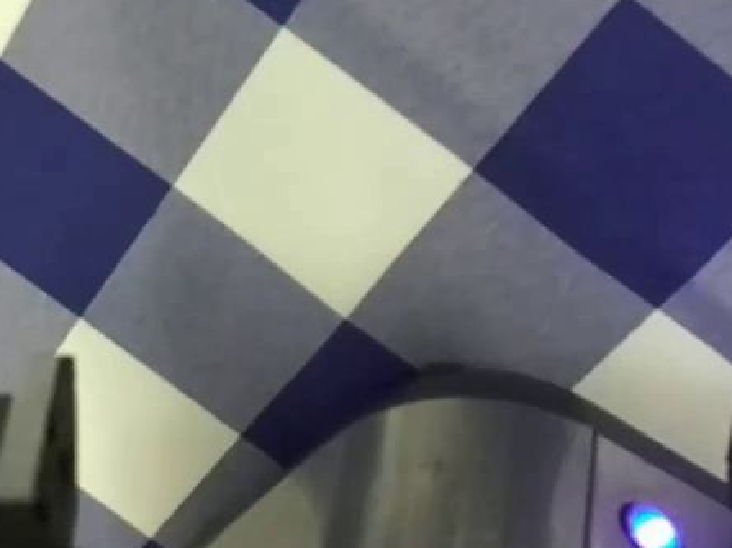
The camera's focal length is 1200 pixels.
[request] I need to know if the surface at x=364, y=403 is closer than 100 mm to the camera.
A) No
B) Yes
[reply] A
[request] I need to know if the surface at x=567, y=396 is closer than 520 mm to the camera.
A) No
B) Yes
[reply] B
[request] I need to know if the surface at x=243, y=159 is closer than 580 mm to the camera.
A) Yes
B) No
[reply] A
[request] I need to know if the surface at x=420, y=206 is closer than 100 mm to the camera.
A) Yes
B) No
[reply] B
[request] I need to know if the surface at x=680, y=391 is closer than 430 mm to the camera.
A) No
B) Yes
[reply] B
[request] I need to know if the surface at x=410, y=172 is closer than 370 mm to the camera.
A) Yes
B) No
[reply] A
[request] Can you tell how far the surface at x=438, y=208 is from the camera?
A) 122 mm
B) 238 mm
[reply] B
